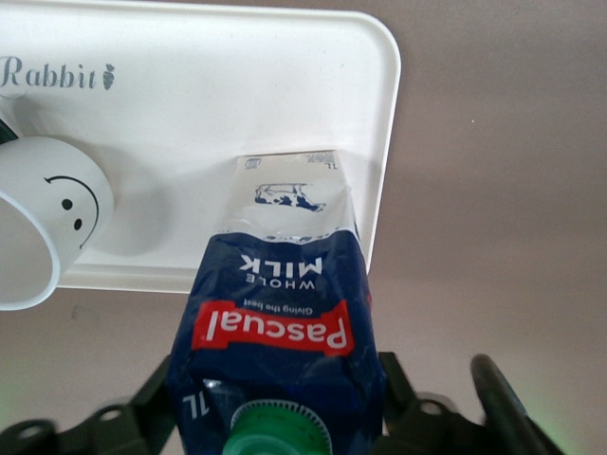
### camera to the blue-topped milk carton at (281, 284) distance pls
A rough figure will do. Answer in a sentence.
Looking through the camera, the blue-topped milk carton at (281, 284) is about 13 centimeters away.

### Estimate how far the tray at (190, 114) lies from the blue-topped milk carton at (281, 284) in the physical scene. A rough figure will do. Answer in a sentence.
The vector from the blue-topped milk carton at (281, 284) to the tray at (190, 114) has a length of 18 centimeters.

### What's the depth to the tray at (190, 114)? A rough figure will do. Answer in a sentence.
Along the camera's viewing axis, the tray at (190, 114) is 25 centimeters out.

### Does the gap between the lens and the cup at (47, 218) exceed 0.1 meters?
yes

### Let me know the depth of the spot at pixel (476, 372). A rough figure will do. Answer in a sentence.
From the lens, the spot at pixel (476, 372) is about 11 centimeters away.

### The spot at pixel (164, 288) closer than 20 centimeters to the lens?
no

